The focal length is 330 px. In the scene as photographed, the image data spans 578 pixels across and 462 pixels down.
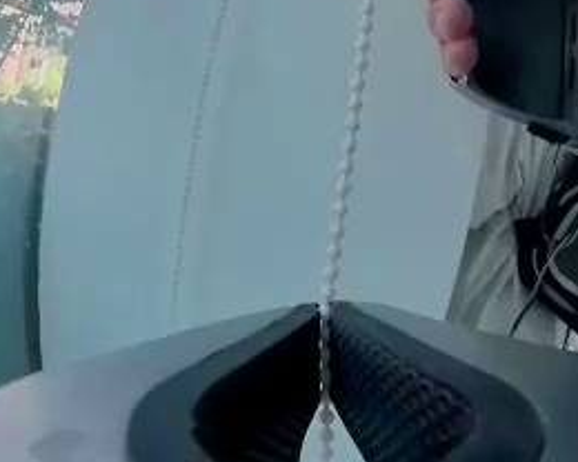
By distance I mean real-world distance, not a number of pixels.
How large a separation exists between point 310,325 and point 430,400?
4.0 cm

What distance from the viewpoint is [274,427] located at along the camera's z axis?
0.302 feet

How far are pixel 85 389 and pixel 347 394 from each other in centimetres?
7.0

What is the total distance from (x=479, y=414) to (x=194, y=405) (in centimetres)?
5.4

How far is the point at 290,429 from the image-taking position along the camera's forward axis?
0.098 m

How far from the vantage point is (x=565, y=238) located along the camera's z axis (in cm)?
48.0

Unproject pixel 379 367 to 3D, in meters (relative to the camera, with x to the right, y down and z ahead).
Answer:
(0.022, 0.036, 0.085)

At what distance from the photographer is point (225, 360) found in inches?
3.13

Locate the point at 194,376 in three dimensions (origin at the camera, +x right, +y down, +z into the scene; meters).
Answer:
(-0.021, 0.033, 0.074)

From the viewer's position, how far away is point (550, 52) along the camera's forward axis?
0.087 meters

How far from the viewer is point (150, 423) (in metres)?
0.061

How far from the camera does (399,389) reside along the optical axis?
0.261ft

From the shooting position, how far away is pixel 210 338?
0.090 meters

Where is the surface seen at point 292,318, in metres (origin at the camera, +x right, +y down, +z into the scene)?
(0.001, 0.026, 0.100)

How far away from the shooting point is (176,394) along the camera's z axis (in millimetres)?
69
